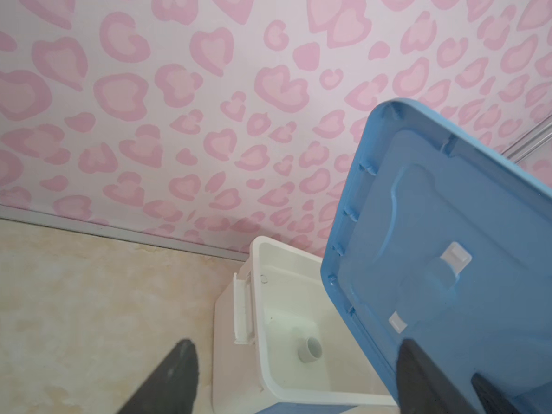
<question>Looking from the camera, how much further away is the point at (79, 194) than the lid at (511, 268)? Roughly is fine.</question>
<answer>0.32 m</answer>
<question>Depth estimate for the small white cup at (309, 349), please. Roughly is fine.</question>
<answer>0.68 m</answer>
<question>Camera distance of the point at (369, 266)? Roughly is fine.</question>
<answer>0.37 m</answer>
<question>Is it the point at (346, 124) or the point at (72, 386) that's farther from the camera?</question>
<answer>the point at (346, 124)</answer>
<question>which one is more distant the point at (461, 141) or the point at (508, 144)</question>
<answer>the point at (508, 144)</answer>
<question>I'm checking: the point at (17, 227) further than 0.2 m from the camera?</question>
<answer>yes</answer>
